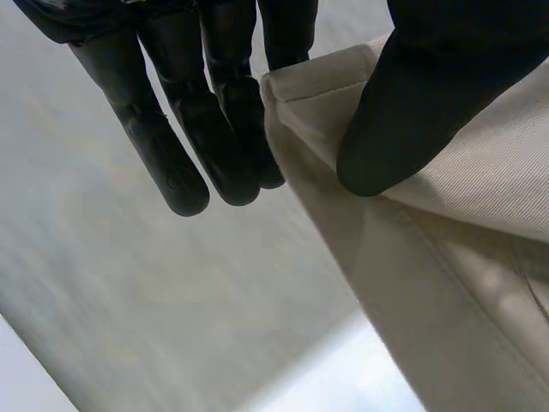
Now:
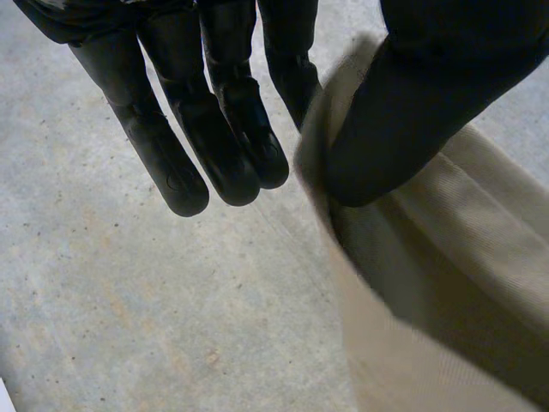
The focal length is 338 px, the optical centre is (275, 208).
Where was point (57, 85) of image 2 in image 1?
out of view
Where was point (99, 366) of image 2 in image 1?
[25, 179]
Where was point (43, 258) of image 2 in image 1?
out of view
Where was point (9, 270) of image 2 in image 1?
out of view
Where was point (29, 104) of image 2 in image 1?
out of view
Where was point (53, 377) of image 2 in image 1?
out of view
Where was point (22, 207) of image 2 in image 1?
out of view
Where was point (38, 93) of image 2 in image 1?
out of view
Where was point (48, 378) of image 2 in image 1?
out of view
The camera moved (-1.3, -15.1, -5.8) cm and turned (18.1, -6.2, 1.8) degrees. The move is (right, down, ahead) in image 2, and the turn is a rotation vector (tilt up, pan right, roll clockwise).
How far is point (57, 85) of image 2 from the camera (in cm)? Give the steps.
Same point in image 1: out of view, so can't triangulate
Estimated depth ≈ 80.3 cm
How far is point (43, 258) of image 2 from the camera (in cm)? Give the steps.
Same point in image 1: out of view, so can't triangulate
Estimated depth ≈ 67.1 cm
